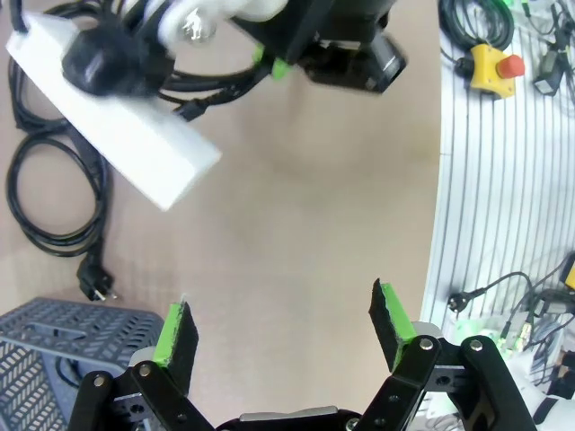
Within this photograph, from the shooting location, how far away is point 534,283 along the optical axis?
0.534 meters

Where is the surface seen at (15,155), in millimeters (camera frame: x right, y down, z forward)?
(-326, -77, 286)

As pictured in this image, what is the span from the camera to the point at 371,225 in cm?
34.2

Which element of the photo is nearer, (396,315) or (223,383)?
(396,315)

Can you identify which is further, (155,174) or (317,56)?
(317,56)

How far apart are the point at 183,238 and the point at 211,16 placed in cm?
28.4

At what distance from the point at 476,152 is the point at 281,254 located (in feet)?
1.286

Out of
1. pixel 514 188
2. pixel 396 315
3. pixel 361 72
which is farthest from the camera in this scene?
pixel 514 188

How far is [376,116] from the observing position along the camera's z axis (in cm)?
32.4

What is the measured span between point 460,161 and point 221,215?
401mm

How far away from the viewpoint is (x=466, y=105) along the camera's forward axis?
47.4 cm

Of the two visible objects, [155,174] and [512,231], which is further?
[512,231]

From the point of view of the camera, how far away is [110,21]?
0.060 metres

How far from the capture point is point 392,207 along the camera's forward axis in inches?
13.40

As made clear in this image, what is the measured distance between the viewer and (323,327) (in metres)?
0.356

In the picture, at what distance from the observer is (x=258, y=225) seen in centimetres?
33.2

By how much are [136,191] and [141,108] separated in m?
0.273

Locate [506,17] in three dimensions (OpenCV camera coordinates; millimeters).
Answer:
(407, -379, 422)

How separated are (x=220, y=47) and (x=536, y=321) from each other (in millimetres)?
754

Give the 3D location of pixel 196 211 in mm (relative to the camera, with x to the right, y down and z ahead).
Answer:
(-94, -9, 324)

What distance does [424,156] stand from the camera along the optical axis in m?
0.334

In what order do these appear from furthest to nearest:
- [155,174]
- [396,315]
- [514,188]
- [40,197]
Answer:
[514,188]
[40,197]
[396,315]
[155,174]

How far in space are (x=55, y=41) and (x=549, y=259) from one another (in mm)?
789
